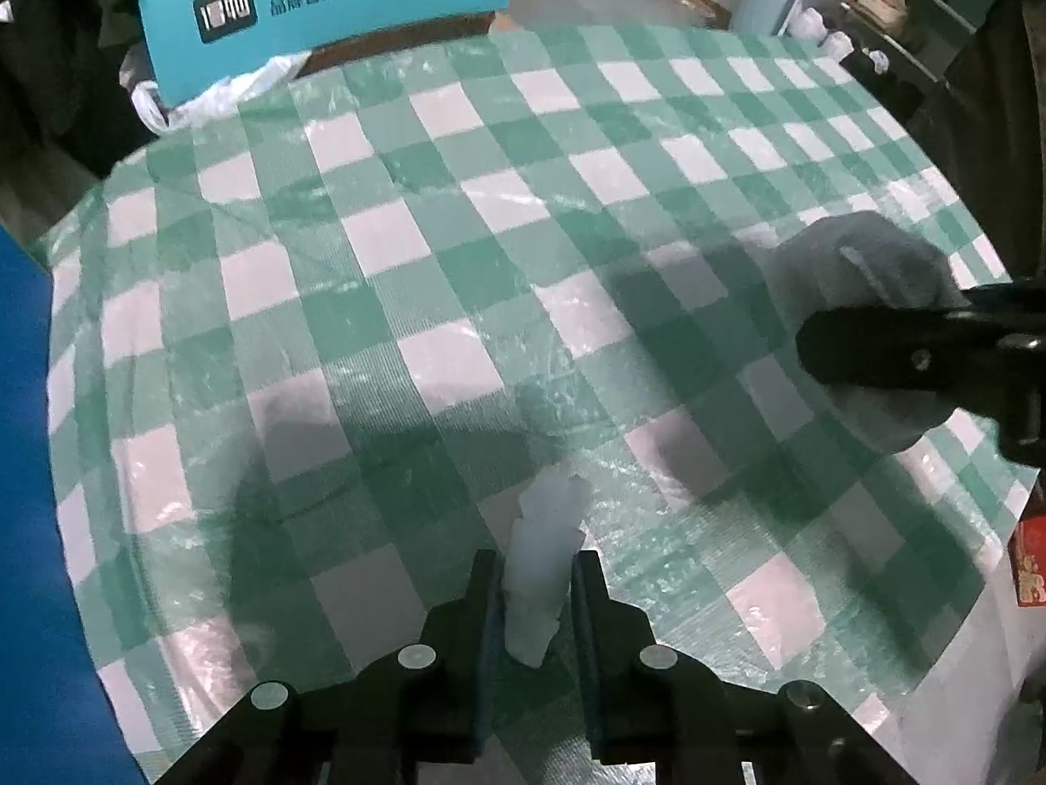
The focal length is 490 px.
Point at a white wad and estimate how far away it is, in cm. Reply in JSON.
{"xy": [545, 553], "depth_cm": 12.4}
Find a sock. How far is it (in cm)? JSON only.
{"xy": [862, 276], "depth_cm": 8.6}
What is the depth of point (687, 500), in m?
0.168
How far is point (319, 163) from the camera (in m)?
0.187
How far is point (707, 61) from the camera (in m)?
0.252
